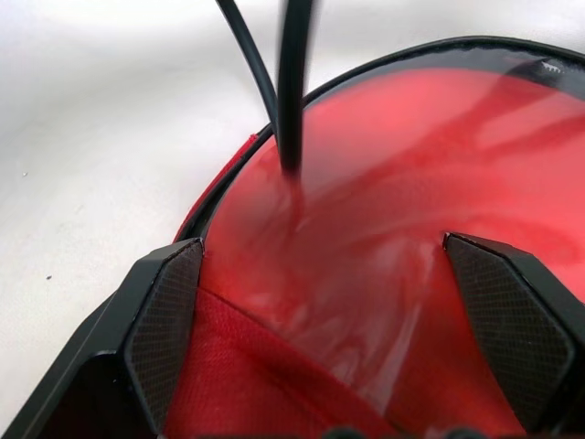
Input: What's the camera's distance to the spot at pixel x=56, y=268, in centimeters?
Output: I'd say 12.1 centimeters.
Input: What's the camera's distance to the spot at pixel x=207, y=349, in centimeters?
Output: I'd say 8.7 centimeters.
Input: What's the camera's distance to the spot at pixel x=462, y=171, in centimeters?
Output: I'd say 11.4 centimeters.
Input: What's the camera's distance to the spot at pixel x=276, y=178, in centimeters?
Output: I'd say 11.2 centimeters.
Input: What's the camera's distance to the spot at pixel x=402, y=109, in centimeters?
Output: I'd say 12.5 centimeters.
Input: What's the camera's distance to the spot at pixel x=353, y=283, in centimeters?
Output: I'd say 9.7 centimeters.
